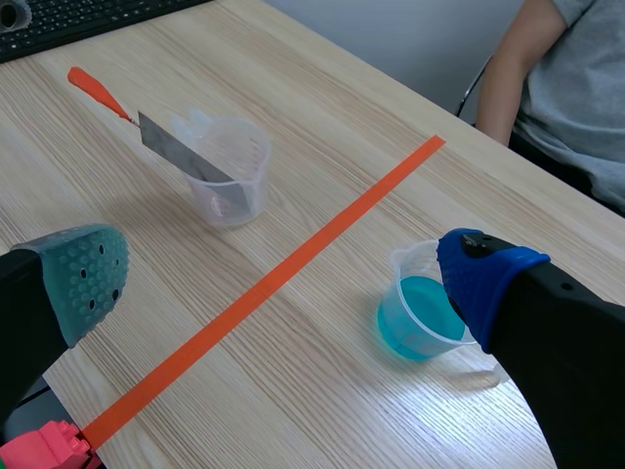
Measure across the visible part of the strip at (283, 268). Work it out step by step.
Physical size ~ 52.9 cm
Endpoints: (89, 440), (435, 136)
Size in pixels = sqrt((435 - 89)**2 + (440 - 136)**2) = 461 px
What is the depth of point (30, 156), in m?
0.450
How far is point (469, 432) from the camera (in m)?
0.334
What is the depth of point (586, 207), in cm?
50.8
